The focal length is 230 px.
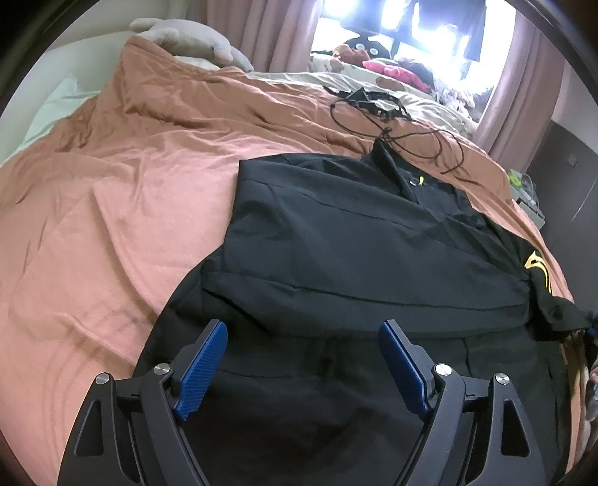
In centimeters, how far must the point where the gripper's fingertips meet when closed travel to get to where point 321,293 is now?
5.1

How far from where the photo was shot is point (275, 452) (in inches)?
3.87

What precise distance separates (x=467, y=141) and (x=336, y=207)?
2.473 ft

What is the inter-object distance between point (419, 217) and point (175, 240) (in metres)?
0.307

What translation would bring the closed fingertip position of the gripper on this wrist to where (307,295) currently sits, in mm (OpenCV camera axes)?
(6, -8, 43)

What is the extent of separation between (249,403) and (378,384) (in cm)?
8.9

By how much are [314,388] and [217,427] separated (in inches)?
2.59

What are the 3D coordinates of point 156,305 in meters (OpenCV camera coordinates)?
(-0.112, 0.036, 0.154)

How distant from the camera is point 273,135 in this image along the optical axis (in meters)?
0.412

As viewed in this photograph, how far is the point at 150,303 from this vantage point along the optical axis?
15.4 cm

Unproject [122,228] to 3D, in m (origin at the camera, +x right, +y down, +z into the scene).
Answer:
(-0.194, -0.033, 0.198)

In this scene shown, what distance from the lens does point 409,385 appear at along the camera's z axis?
0.234 ft

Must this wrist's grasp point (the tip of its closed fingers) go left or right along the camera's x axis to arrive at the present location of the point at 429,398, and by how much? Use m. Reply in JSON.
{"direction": "right", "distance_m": 0.044}

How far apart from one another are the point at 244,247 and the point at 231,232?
0.93 inches

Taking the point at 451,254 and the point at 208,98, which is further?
the point at 208,98

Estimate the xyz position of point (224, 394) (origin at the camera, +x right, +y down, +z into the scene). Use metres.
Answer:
(-0.044, 0.080, 0.115)

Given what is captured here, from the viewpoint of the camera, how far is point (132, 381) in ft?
0.202

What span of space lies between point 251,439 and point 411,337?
145 millimetres

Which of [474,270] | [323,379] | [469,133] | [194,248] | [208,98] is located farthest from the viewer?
[469,133]

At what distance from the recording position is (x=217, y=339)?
102mm

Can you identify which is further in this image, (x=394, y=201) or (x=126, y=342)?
(x=394, y=201)

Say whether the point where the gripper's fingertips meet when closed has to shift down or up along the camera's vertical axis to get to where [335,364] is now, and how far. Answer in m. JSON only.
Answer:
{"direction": "down", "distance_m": 0.037}

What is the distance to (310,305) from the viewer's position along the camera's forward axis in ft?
0.554

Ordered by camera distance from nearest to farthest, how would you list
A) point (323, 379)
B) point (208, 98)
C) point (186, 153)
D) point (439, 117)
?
point (323, 379) < point (186, 153) < point (208, 98) < point (439, 117)

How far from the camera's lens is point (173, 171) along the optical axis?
288 millimetres

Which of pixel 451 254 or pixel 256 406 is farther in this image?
pixel 451 254

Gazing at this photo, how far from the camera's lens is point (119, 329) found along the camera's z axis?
13.2 cm
